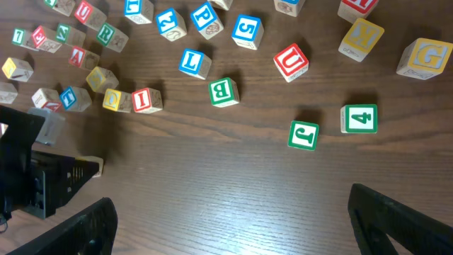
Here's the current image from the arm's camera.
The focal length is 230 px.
### Would a move to the left bring the gripper in line with the yellow-topped cube located at x=365, y=32? Answer yes or no.
No.

### Would a move to the left bring the gripper in line with the blue-lettered cube located at x=195, y=63? Answer yes or no.
Yes.

### Would a move to the left bring the gripper in line with the white blue-L cube located at x=205, y=18? Answer yes or no.
Yes.

### The white blue-L cube located at x=205, y=18: how far above or below the gripper axis, as the wrist camera sees it (cm)?
Up by 8 centimetres.

### The blue-lettered cube located at x=195, y=63 - up or down from the gripper axis in the wrist image?
Up.

